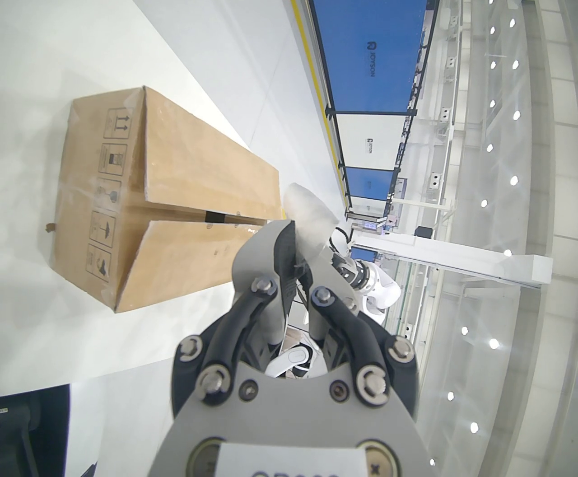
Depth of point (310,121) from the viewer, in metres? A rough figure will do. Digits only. 2.6
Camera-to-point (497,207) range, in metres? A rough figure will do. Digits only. 5.3
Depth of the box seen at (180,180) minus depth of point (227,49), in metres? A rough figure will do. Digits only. -1.0
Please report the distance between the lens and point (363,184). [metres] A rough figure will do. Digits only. 4.7
